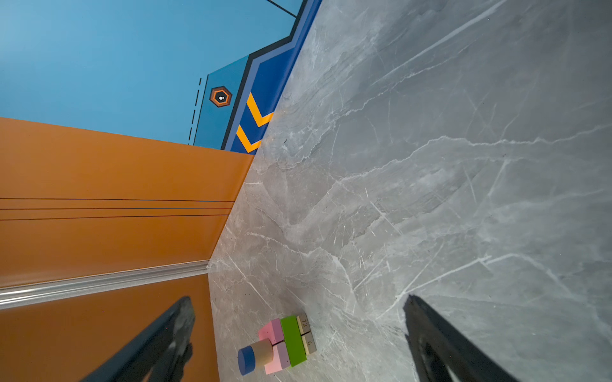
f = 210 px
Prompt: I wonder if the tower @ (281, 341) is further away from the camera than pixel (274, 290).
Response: No.

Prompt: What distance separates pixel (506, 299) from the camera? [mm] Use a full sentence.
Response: Pixel (506, 299) sits 163 millimetres from the camera.

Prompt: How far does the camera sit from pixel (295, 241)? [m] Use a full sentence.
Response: In this image, the depth of pixel (295, 241) is roughly 0.40 metres.

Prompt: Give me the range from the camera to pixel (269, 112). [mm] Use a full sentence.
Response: The range from the camera to pixel (269, 112) is 530 millimetres.

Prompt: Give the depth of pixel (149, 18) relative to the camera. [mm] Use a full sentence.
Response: The camera sees pixel (149, 18) at a depth of 334 millimetres.

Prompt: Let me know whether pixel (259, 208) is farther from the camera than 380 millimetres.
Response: Yes.

